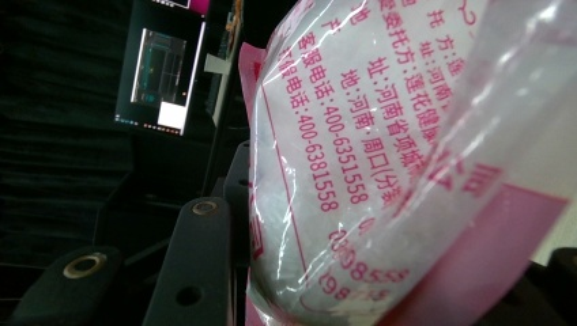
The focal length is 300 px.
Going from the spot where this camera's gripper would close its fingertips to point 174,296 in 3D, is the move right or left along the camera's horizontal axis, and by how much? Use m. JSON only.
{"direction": "left", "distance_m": 0.025}

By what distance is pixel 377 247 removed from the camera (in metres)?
0.063

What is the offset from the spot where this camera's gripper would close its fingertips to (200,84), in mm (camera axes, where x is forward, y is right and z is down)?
(1624, -520, -457)

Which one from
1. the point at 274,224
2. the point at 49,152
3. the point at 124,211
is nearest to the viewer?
the point at 274,224

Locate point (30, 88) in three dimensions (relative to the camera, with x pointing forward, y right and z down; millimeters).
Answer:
(1725, -1518, -439)

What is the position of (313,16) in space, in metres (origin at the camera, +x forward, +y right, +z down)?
(0.082, 0.007, -0.041)

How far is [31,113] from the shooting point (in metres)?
1.758

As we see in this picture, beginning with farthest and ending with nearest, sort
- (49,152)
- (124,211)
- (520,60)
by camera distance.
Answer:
(49,152)
(124,211)
(520,60)

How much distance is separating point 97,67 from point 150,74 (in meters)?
0.370

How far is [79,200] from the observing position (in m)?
1.926

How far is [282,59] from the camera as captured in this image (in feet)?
0.275

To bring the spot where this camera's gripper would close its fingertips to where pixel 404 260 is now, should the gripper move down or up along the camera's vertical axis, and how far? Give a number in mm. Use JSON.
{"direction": "down", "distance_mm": 25}

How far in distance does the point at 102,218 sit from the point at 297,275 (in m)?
1.676

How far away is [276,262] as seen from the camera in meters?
0.075

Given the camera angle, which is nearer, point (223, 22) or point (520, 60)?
point (520, 60)

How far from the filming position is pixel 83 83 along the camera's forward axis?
176.4cm

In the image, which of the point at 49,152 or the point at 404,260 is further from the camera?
the point at 49,152

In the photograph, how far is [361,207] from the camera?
0.070 metres

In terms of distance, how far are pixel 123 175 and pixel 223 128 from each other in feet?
3.722

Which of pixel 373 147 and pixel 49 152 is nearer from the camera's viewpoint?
pixel 373 147

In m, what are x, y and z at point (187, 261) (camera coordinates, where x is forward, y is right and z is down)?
(0.061, -0.021, 0.020)

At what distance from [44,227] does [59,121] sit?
72.4 centimetres

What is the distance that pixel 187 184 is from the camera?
198.7cm

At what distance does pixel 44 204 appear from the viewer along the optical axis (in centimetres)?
189.7

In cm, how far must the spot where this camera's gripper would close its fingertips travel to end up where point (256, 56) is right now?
7.9

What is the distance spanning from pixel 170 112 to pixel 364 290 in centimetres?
185.5
